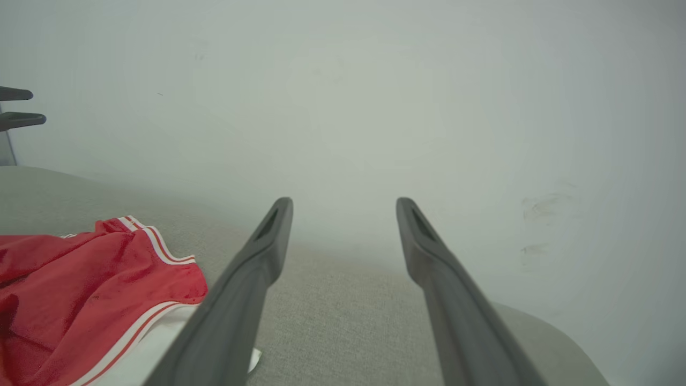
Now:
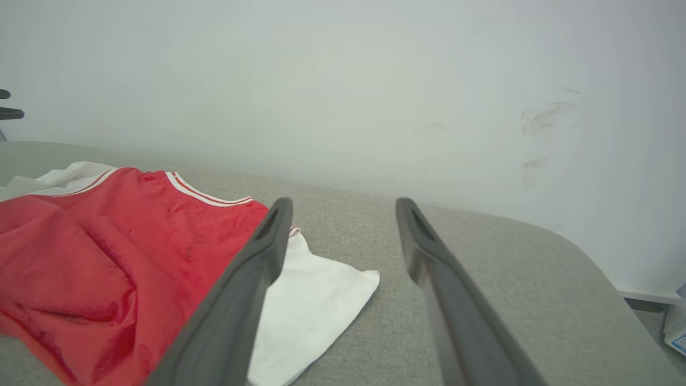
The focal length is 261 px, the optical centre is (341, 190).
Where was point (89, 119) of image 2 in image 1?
[101, 152]
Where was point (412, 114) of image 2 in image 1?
[417, 189]
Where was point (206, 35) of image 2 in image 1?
[232, 95]
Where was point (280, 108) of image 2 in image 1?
[290, 168]
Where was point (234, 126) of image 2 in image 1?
[243, 179]
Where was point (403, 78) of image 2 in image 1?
[411, 155]
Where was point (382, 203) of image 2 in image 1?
[383, 280]
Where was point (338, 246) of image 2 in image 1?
[337, 330]
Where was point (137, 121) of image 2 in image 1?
[148, 161]
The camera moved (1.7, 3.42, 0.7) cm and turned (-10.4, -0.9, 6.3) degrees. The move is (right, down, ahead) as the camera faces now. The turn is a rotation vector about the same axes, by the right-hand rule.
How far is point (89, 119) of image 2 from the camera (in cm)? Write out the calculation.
Match in image 1: (101, 152)
Lens distortion: too large to triangulate
Depth ≈ 65.0 cm
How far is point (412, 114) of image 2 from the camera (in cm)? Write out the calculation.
Match in image 1: (417, 189)
Lens distortion: small
Corrected for the turn = (417, 189) rotated by (10.4, 0.9, -6.3) degrees = (420, 132)
Parallax in y = 132 - 114 = 18 px
Pixels from centre = 132 - 190 = -58 px
Depth = (focal length × move down - pixels from centre × move ahead) / parallax = (261 × 3.42 - (-58) × 0.7) / 18 = (892.62 - (-40.6)) / 18 = 933.22 / 18 = 51.8 cm
